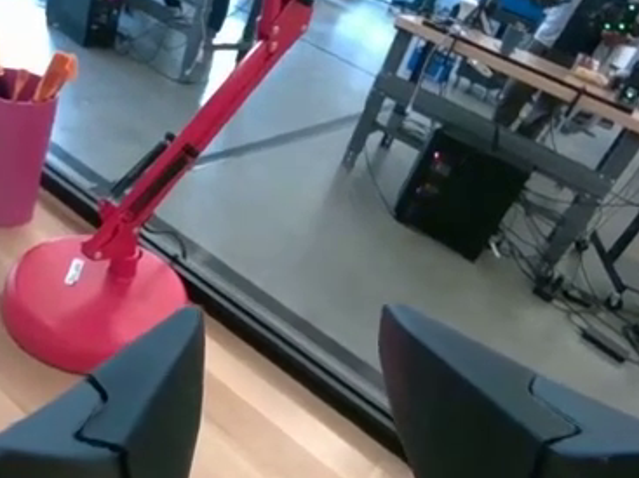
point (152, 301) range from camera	44.9 centimeters
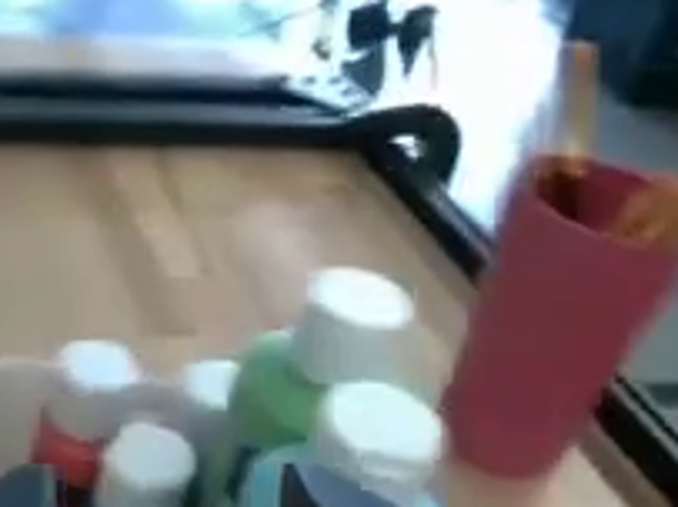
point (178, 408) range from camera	34.0 centimeters
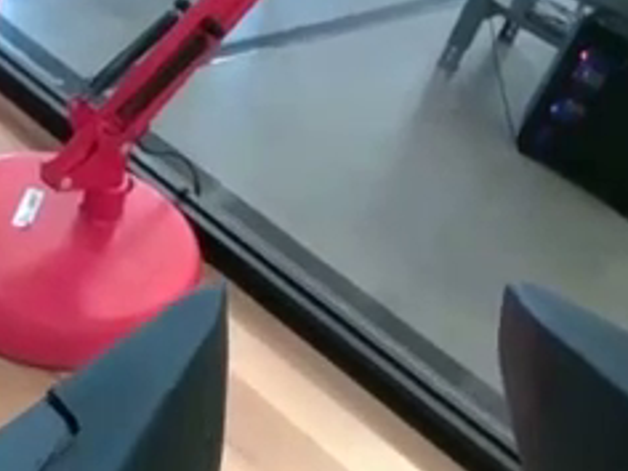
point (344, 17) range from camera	316.3 centimeters
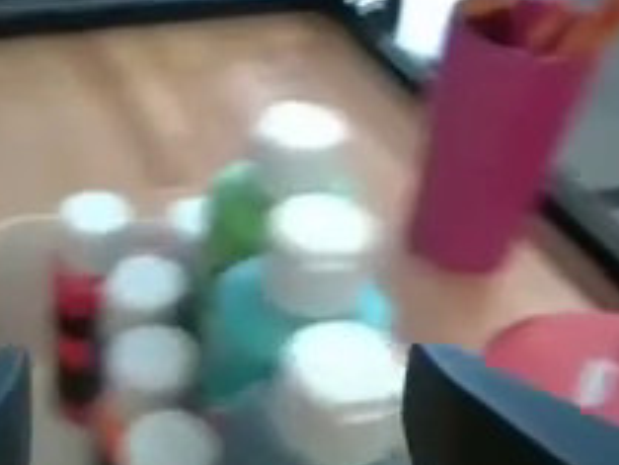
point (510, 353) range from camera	44.3 centimeters
